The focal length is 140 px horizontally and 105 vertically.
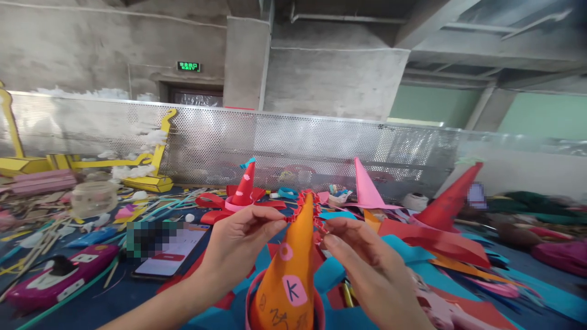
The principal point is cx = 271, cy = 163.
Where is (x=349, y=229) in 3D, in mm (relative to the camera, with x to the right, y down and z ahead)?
(105, 117, 194)

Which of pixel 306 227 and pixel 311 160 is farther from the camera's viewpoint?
pixel 311 160

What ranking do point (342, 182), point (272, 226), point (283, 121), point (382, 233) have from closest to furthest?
point (272, 226)
point (382, 233)
point (283, 121)
point (342, 182)

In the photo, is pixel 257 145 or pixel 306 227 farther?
pixel 257 145

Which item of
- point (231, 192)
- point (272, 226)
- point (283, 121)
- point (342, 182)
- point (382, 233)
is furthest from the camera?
point (342, 182)

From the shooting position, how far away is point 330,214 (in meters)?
0.508

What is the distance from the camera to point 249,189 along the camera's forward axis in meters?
0.508

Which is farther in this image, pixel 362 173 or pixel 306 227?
pixel 362 173

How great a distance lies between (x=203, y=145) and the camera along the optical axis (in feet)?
2.448

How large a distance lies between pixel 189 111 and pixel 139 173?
41.3cm

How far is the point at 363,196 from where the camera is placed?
0.581 meters

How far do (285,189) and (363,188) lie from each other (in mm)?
327

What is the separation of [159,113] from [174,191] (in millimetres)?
465

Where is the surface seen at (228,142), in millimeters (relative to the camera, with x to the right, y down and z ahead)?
(-223, -148, 747)

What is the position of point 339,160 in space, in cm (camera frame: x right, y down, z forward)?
(33.3, -2.2, 70.2)

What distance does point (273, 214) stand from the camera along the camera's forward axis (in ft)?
0.585

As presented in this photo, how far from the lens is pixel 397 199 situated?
741mm

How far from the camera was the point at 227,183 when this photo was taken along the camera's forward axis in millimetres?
788

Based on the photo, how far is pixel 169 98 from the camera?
7.291 ft

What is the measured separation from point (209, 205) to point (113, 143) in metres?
0.643

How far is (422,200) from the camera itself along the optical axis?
0.659 meters

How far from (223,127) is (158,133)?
0.264 meters

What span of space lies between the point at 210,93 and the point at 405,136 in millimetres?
2425
